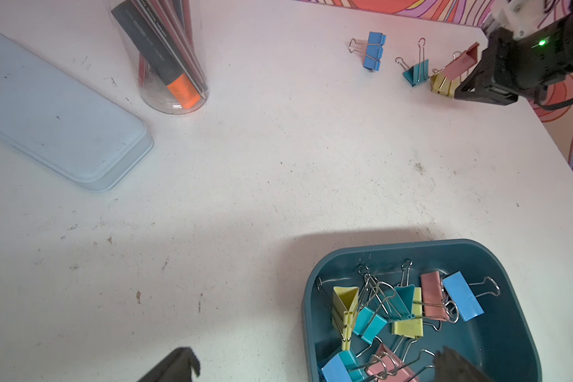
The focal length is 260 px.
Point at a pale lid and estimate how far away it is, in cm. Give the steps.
Pixel: (42, 108)
Edges: (16, 148), (63, 71)
Size in the image = √((63 − 16)² + (148 − 71)²) = 90 px
True size ≈ 9.4 cm
Depth = focal length × true size ÷ size in the image = 260 × 9.4 ÷ 90 = 27.2 cm
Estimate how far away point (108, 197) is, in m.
0.273
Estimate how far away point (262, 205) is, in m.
0.318
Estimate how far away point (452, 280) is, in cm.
31.6
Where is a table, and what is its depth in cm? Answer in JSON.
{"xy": [262, 171], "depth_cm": 33.5}
